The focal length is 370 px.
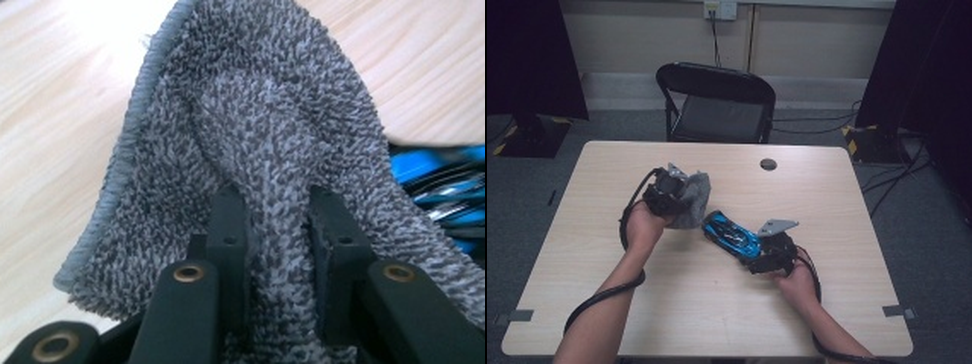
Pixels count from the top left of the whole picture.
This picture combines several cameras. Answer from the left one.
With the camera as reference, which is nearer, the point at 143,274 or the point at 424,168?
the point at 143,274

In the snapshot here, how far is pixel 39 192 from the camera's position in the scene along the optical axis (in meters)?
0.212

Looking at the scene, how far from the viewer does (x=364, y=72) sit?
0.769ft

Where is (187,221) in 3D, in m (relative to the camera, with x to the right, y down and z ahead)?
(-0.015, 0.011, 0.102)

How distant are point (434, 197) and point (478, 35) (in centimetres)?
14.2

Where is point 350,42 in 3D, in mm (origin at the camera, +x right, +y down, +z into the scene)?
(71, -92, 245)

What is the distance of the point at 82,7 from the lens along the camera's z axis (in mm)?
275

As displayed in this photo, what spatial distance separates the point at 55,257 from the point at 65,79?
0.399 ft

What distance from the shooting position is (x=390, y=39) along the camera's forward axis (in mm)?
244

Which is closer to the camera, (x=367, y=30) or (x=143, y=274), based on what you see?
(x=143, y=274)

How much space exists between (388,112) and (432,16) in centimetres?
8.6

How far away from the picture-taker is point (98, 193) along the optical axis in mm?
210

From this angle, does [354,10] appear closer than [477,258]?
No

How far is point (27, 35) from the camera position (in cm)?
26.7

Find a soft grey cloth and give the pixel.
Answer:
[260, 132]

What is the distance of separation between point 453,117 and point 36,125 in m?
0.253

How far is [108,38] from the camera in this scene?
26.0 cm

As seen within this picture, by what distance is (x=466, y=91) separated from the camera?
22.4 centimetres
